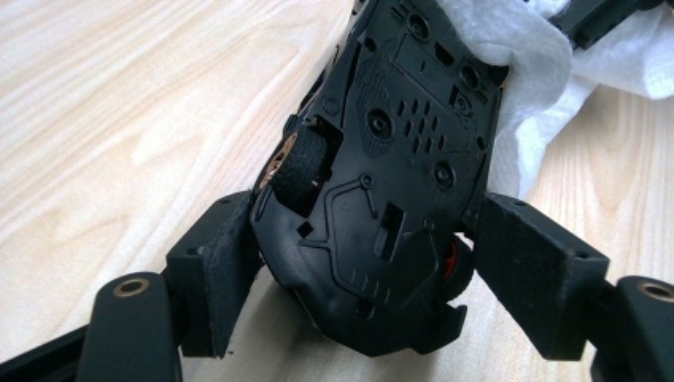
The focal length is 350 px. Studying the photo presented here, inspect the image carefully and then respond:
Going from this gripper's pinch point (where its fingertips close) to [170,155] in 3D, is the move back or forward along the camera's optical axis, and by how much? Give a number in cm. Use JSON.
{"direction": "forward", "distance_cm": 2.4}

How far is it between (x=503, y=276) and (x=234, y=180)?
0.323 ft

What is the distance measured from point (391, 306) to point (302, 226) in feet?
0.090

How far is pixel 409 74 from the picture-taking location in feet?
0.310

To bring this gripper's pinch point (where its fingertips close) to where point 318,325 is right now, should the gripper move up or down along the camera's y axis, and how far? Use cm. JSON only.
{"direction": "down", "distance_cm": 2.1}

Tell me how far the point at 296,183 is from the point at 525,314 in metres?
0.058

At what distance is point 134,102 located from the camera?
0.488ft

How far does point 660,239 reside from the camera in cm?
14.2

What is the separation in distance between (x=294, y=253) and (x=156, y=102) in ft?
0.381

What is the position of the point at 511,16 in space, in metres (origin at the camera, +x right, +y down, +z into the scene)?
(0.054, -0.054, 0.107)

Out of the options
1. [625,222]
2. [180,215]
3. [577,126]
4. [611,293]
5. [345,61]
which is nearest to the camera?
[611,293]

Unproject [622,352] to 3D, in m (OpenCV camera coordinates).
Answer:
(0.046, 0.026, 0.056)

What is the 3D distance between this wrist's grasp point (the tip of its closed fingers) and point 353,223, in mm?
35

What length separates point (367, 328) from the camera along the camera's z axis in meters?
0.076

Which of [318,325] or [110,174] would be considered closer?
[318,325]

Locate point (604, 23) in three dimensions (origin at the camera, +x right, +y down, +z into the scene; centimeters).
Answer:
(9.5, -6.0, 12.2)

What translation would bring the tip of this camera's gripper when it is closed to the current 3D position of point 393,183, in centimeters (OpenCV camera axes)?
(0.4, -0.9, -2.8)

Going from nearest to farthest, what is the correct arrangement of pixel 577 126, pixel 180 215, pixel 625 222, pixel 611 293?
pixel 611 293, pixel 180 215, pixel 625 222, pixel 577 126

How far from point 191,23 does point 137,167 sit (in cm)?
9.2

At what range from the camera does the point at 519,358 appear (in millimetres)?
112

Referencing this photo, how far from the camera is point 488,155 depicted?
4.01 inches

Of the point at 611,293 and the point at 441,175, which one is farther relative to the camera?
the point at 441,175

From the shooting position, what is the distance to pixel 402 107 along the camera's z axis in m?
0.092

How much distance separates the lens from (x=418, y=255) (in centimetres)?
8.4

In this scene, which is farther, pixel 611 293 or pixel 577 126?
pixel 577 126

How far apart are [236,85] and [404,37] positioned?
9.2 centimetres

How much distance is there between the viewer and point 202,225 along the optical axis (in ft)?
0.242
